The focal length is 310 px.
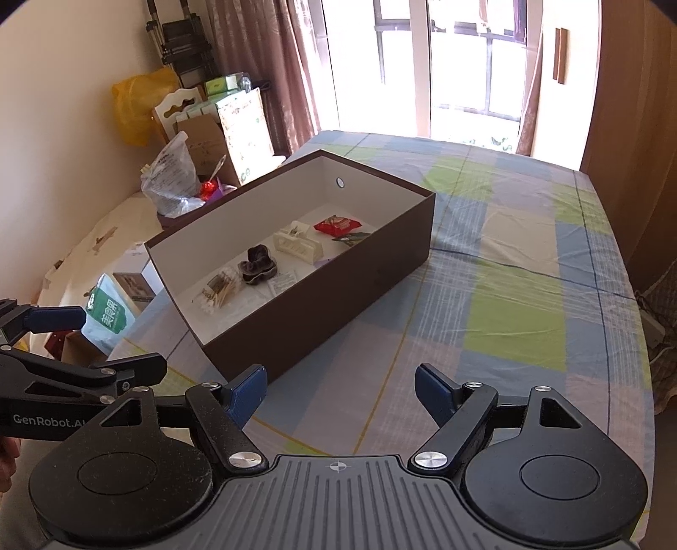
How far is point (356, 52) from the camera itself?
1.58m

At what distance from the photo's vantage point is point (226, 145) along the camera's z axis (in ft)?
3.95

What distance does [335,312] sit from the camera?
0.38 metres

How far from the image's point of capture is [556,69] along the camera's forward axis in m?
0.71

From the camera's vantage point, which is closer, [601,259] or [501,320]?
[501,320]

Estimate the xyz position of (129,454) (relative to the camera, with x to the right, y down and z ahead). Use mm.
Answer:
(-45, 35, 50)

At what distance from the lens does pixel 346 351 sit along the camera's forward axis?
0.39 metres

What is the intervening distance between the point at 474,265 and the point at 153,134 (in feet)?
5.47

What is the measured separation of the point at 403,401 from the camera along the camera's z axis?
33.6 cm

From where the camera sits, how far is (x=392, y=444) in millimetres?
304

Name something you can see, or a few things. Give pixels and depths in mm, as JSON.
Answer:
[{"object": "brown box", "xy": [338, 291], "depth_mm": 361}, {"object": "tablecloth", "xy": [507, 321], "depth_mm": 388}, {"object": "red packet", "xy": [336, 224], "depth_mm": 519}, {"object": "dark scrunchie", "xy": [256, 264], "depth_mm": 463}]

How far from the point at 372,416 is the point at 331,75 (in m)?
2.07

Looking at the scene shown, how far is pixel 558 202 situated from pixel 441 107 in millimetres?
1477

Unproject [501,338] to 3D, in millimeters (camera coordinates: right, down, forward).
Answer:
(213, 60, 371)

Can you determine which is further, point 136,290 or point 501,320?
point 136,290

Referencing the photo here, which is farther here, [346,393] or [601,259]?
[601,259]

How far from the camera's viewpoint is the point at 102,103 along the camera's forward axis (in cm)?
109.1

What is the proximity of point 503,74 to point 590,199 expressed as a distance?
1.38 metres
